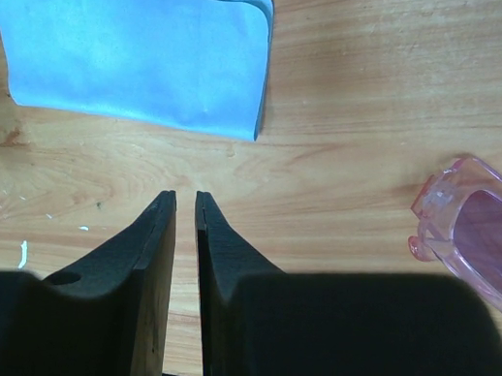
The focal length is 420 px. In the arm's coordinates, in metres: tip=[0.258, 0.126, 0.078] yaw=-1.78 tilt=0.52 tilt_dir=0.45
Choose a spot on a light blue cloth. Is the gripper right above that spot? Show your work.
Light blue cloth: at (141, 48)
Where the gripper would land: (229, 136)
Gap right in the picture ~ -0.045 m
Gap up in the picture ~ 0.038 m
Picture right, in the arm's axes = (cos(yaw), sin(yaw)) = (cos(-1.78), sin(-1.78)) = (-0.208, -0.978)
Picture up, in the arm's axes = (-sin(yaw), cos(yaw)) = (0.978, -0.208)
Move = gap right * picture right + gap up * picture up = -0.045 * (-0.208, -0.978) + 0.038 * (0.978, -0.208) = (0.047, 0.036) m
Goal = tip + move = (0.258, 0.126) + (0.047, 0.036) = (0.305, 0.162) m
Distance to move = sqrt(0.047**2 + 0.036**2) = 0.059 m
Lined up (within 0.02 m)? 0.059 >= 0.02, so no
